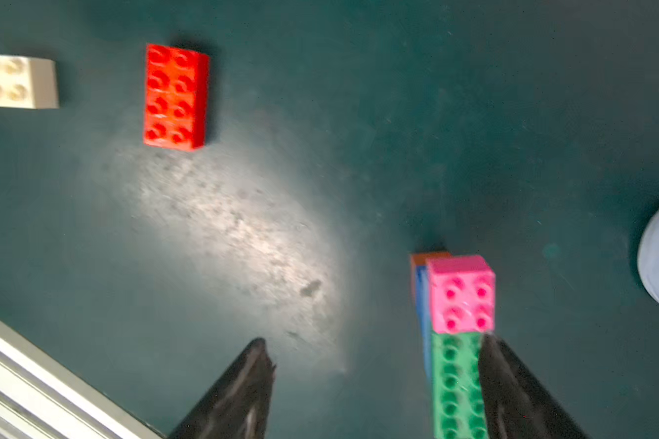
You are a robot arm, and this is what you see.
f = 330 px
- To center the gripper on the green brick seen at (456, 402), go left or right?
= right
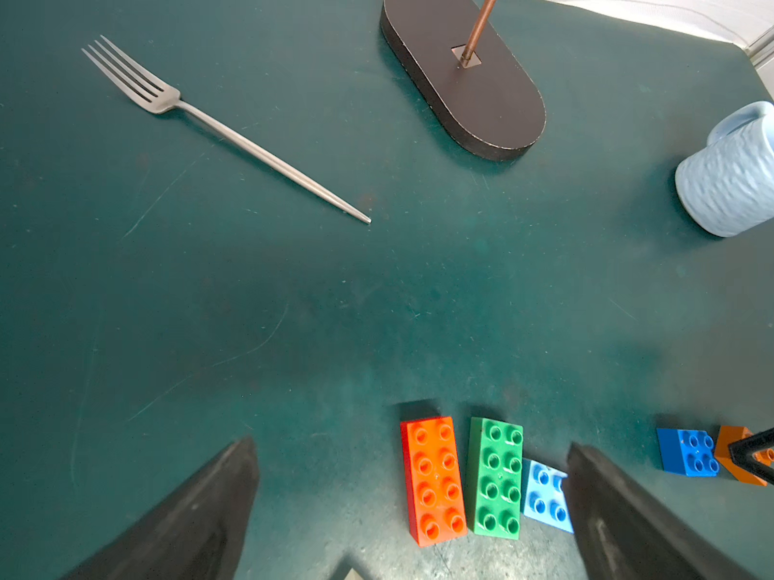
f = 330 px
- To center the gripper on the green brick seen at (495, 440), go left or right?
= right
